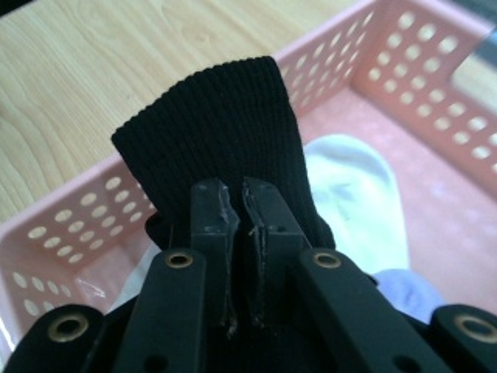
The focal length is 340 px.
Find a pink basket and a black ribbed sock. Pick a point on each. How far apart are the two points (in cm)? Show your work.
Pink basket: at (370, 66), depth: about 25.4 cm
Black ribbed sock: at (216, 131), depth: about 10.2 cm
Gap in the image plane: about 14.4 cm
Depth gap = 25.4 - 10.2 = 15.2 cm
Total distance = sqrt(gap in the image plane^2 + depth gap^2) = sqrt(14.4^2 + 15.2^2) = 20.9 cm
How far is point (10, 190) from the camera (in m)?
0.26
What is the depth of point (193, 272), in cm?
6.3
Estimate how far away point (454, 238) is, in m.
0.22
